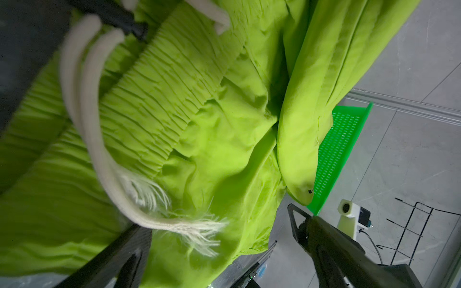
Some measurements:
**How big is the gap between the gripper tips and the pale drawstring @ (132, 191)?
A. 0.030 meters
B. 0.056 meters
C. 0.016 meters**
B

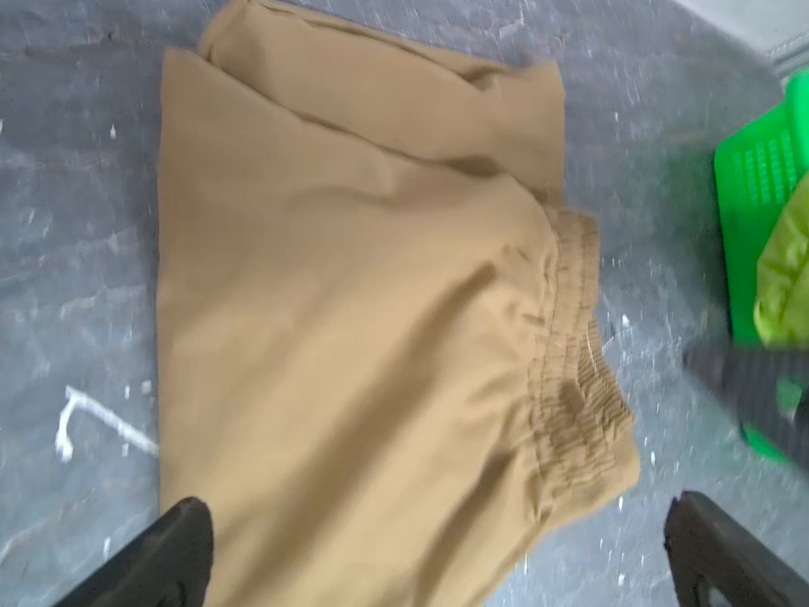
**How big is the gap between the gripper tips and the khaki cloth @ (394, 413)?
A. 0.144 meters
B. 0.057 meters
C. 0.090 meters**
A

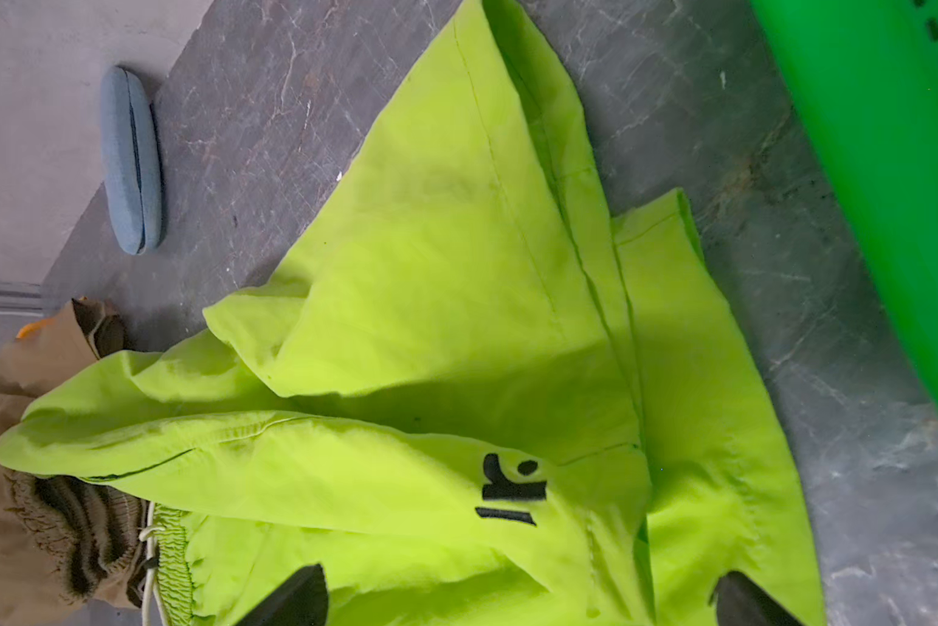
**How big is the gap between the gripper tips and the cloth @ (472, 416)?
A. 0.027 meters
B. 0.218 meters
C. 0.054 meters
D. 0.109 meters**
D

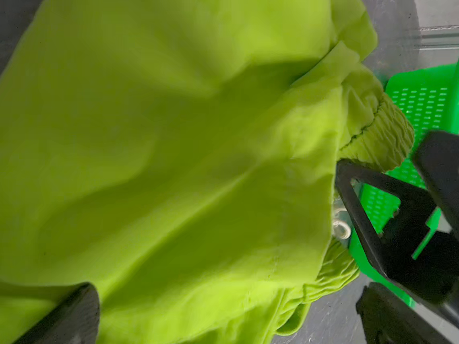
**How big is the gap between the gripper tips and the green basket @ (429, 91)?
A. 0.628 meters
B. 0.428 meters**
B

